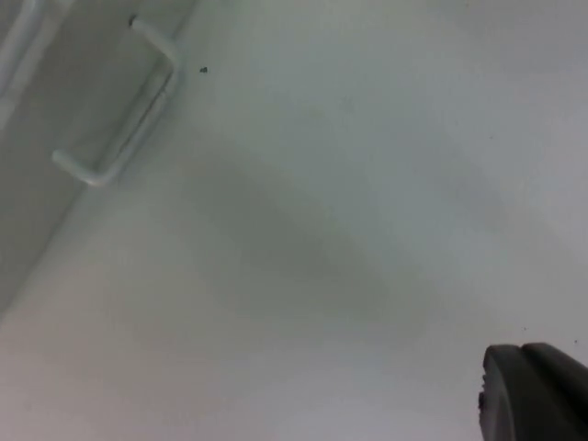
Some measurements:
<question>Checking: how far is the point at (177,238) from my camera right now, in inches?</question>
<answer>11 inches.</answer>
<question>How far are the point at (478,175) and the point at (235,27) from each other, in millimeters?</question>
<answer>Roughly 134 millimeters.</answer>
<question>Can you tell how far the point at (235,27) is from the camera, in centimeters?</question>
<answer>Close to 27 centimeters.</answer>
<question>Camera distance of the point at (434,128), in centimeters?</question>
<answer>I'd say 26 centimeters.</answer>
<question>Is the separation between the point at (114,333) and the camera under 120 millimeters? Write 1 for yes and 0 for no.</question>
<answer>0</answer>
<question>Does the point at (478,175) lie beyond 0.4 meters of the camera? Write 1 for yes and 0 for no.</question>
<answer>0</answer>
